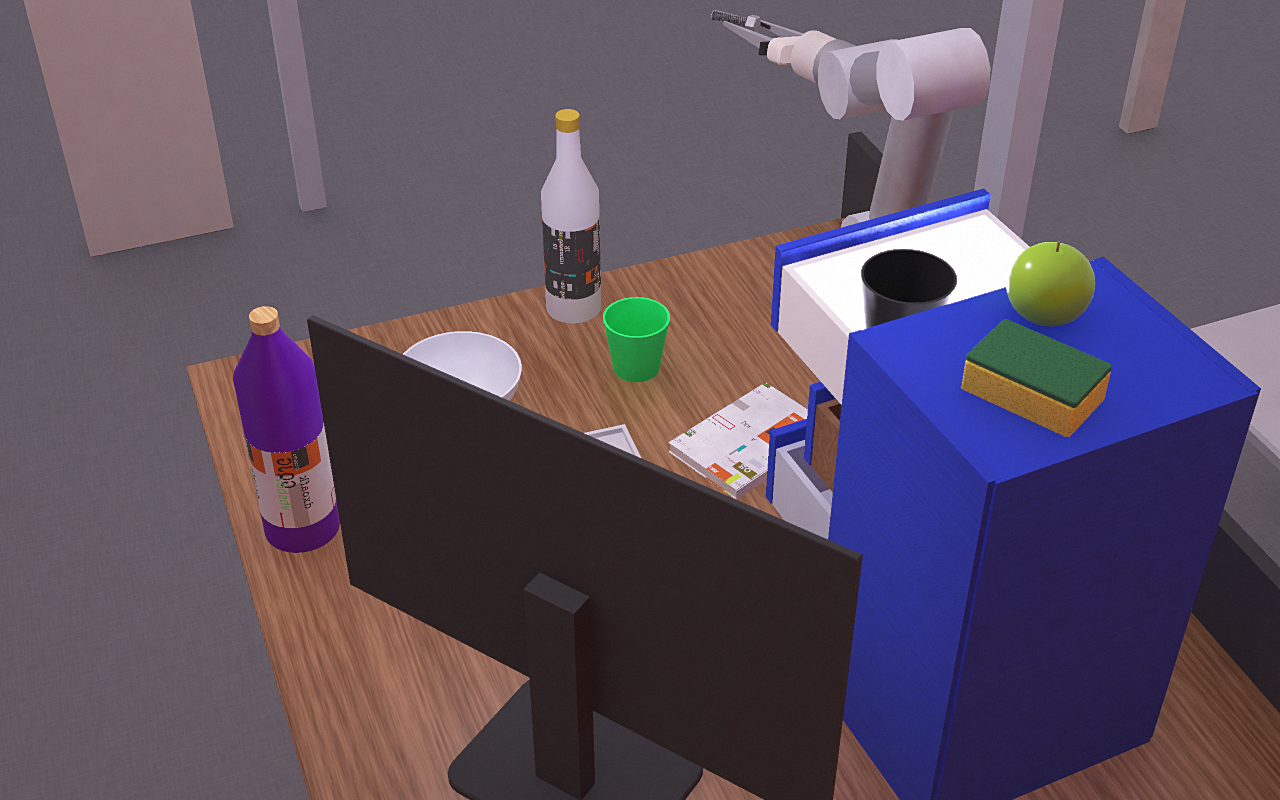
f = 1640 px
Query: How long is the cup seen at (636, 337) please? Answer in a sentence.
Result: It's 0.11 metres long.
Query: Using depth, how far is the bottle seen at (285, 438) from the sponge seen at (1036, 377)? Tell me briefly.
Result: About 0.84 metres, straight-line.
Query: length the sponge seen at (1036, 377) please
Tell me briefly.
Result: close to 0.11 metres
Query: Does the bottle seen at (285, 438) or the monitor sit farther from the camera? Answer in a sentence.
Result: I'd go with the bottle.
